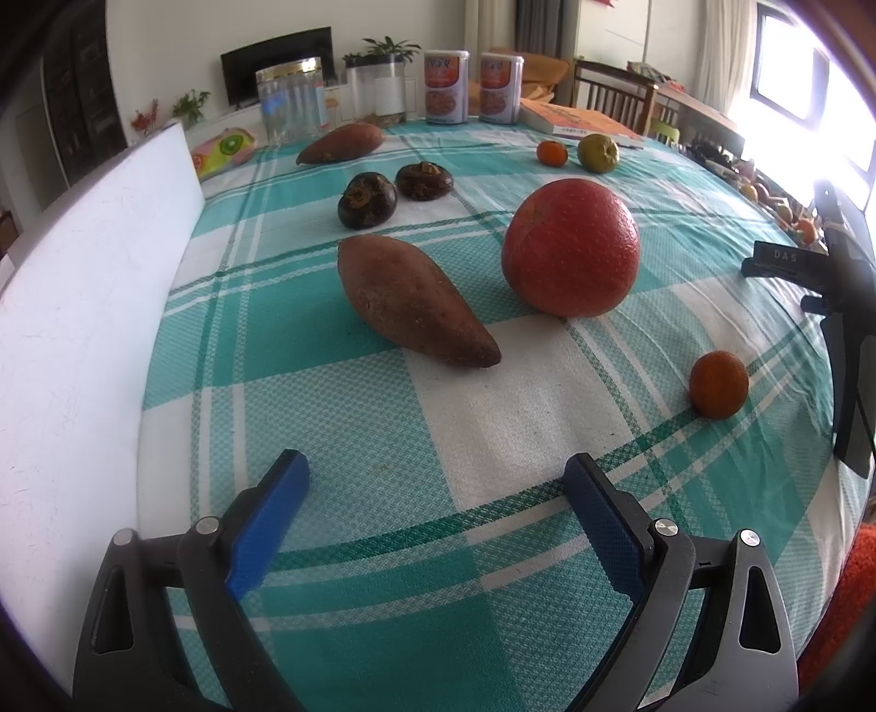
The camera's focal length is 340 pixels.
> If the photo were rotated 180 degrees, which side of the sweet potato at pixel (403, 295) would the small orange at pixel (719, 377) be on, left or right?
Left
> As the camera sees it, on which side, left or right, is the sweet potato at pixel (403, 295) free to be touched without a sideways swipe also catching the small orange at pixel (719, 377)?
Left
